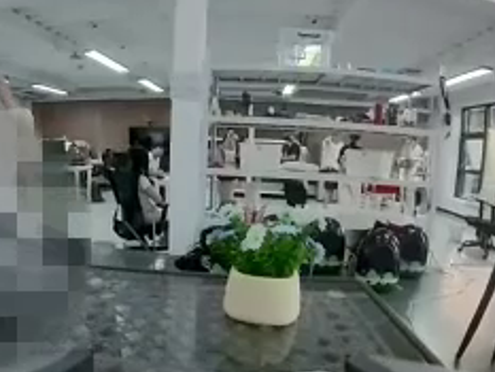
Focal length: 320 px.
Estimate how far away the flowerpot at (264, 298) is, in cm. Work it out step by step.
Actual size ≈ 12.0 cm
Edge pixels: (223, 295), (300, 301)
Apparent size = √((300 − 223)² + (301 − 295)²) = 77 px
Depth = focal length × actual size / apparent size = 320 × 12.0 / 77 = 49.9 cm
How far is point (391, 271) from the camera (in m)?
1.954
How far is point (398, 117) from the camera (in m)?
2.391
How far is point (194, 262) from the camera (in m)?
2.278
